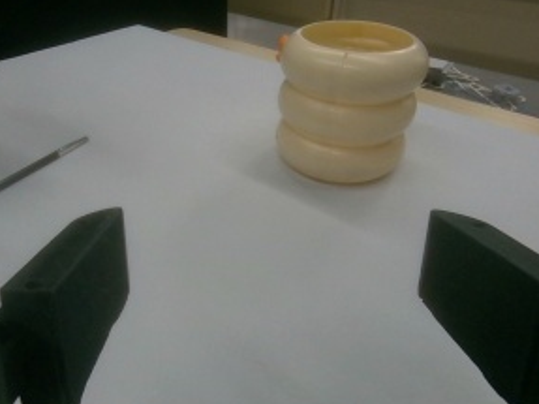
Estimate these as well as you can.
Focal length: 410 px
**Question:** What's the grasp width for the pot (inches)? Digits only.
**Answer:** 3.9

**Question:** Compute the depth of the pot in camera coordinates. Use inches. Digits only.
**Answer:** 10.6

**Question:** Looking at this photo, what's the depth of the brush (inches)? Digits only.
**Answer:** 12.4

